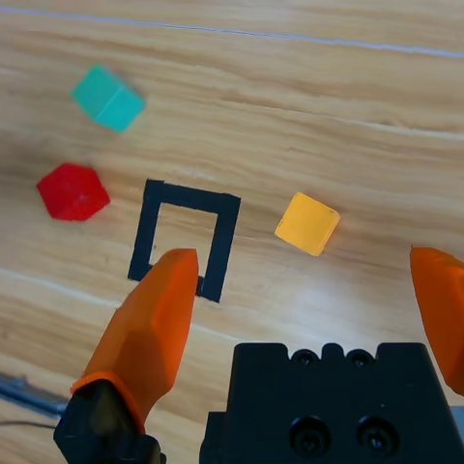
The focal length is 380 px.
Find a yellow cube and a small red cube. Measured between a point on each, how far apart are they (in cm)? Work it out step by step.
Yellow cube: pixel (306, 224), depth ≈ 30.3 cm
Small red cube: pixel (72, 193), depth ≈ 34.9 cm
Offset in the image plane ≈ 21.7 cm
Depth offset = 34.9 − 30.3 = 4.6 cm
Straight-line distance = √(offset in the image plane² + depth offset²) = √(21.7² + 4.6²) = 22.2 cm
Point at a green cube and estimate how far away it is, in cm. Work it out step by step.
Position in the image: (109, 101)
Edge pixels: (92, 118), (122, 82)
Size in the image = √((122 − 92)² + (118 − 82)²) = 47 px
True size ≈ 4.2 cm
Distance from the camera = focal length × true size ÷ size in the image = 380 × 4.2 ÷ 47 = 34.0 cm
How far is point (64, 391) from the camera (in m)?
0.396
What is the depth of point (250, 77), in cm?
35.4
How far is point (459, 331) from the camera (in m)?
0.110
